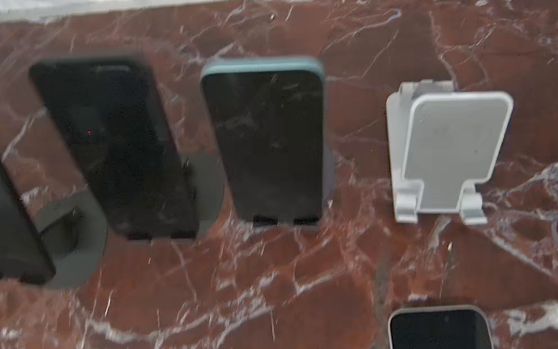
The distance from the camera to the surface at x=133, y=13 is forty-six centimetres.
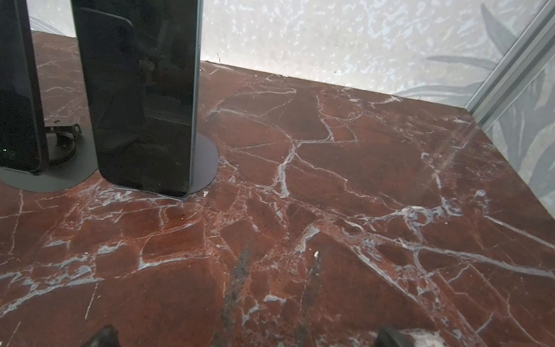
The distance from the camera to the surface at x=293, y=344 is fifteen centimetres.
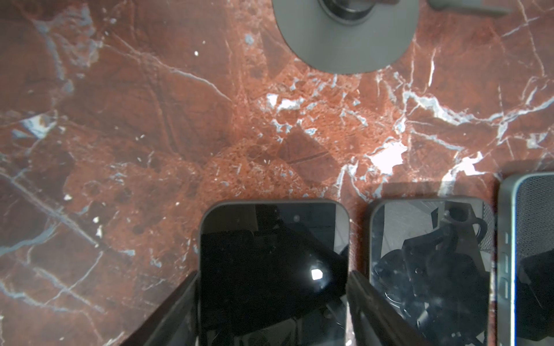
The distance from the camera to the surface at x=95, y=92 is nine centimetres.
